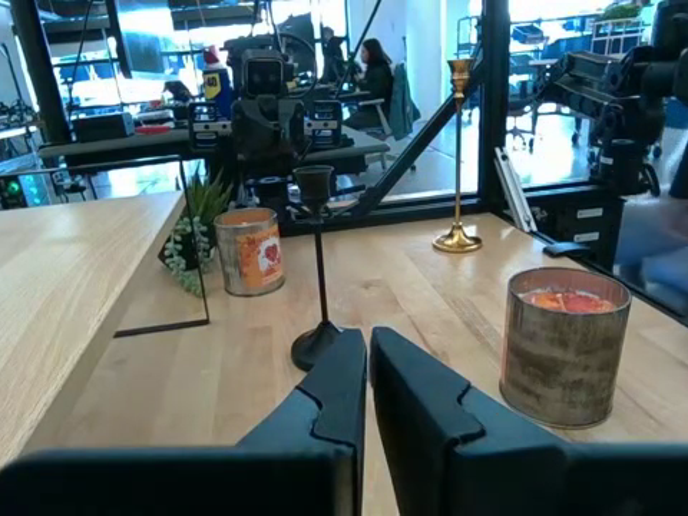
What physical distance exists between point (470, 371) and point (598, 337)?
11.5 cm

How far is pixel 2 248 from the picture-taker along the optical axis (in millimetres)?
305

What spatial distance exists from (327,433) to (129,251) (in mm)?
257

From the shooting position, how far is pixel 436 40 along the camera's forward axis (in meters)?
3.260

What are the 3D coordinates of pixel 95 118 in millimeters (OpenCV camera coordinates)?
(-541, -304, 978)

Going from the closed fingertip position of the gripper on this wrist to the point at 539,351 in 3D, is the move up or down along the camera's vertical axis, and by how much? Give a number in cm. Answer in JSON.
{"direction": "down", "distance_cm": 4.2}

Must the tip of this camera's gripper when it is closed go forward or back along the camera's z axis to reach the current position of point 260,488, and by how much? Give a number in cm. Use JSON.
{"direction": "back", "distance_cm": 7.4}

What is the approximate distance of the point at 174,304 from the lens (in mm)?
543

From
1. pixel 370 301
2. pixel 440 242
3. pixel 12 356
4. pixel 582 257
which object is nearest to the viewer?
pixel 12 356

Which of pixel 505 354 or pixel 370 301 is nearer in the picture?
pixel 505 354

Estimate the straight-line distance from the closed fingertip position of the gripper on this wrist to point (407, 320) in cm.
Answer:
37.3

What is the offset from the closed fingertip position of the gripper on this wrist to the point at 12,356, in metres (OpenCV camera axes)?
(-0.134, 0.018, 0.063)

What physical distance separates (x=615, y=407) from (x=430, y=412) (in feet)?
1.099

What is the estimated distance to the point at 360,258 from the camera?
640 mm

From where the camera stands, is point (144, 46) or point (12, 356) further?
point (144, 46)

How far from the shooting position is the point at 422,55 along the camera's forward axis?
333.4cm

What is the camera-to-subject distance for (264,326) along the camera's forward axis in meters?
0.481

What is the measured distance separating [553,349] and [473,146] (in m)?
0.546

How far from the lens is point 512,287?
0.343 metres

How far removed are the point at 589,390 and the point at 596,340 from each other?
39 millimetres

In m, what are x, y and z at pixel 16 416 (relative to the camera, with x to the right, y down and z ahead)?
(-0.103, 0.050, 0.138)

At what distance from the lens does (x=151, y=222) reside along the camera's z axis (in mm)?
337

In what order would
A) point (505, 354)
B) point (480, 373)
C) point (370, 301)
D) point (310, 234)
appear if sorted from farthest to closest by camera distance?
point (310, 234)
point (370, 301)
point (480, 373)
point (505, 354)

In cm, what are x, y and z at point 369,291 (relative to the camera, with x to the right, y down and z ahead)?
(2.8, 3.9, 54.2)

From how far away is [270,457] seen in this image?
3.5 centimetres

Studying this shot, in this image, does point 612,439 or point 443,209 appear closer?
point 612,439

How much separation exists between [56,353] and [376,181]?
0.663m
